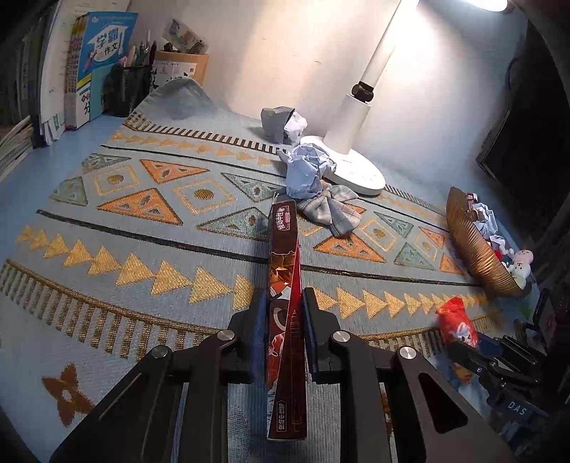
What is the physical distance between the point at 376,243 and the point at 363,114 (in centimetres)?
22.0

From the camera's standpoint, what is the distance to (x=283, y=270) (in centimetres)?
13.2

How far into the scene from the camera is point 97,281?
0.11m

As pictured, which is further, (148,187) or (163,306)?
(148,187)

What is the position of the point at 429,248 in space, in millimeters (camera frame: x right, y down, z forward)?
(222, 16, 276)

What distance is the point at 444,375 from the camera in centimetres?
13.5

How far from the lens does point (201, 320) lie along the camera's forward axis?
121mm

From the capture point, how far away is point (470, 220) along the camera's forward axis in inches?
9.30

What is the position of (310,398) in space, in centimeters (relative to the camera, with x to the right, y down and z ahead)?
(1.7, 9.7, 10.6)

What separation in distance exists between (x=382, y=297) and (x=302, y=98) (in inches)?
14.53

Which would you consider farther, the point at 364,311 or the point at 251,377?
the point at 364,311

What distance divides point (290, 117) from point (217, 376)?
13.41 inches

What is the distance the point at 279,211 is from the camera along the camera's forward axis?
16.5 centimetres

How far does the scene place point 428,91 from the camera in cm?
31.5

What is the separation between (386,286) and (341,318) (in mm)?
69

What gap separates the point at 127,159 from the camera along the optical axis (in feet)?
0.64

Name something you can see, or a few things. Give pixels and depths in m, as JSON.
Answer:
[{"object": "white lamp", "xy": [356, 175], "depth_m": 0.307}, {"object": "checked cloth", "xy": [331, 210], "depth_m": 0.220}, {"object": "patterned cloth", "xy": [143, 221], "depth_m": 0.152}]

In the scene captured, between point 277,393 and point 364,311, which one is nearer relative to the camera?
point 277,393
